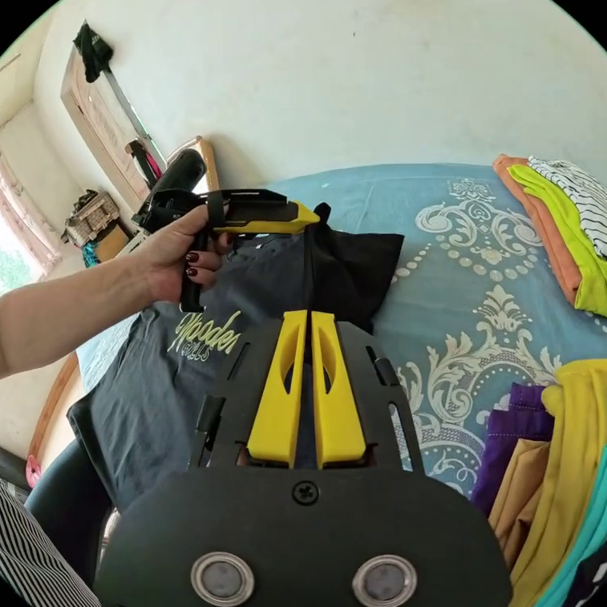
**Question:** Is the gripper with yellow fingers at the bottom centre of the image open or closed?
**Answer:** Nearly closed

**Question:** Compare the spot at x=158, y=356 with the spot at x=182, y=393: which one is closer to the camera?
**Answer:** the spot at x=182, y=393

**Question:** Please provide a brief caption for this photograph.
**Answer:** Handling clothes with handheld grippers

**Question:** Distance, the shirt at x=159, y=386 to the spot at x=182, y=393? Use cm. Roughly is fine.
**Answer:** approximately 7 cm

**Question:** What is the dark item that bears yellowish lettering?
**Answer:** A shirt

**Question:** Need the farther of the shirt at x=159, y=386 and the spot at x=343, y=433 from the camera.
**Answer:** the shirt at x=159, y=386

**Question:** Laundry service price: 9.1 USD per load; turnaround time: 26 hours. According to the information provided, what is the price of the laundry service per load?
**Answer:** The laundry service costs 9.1 USD per load.

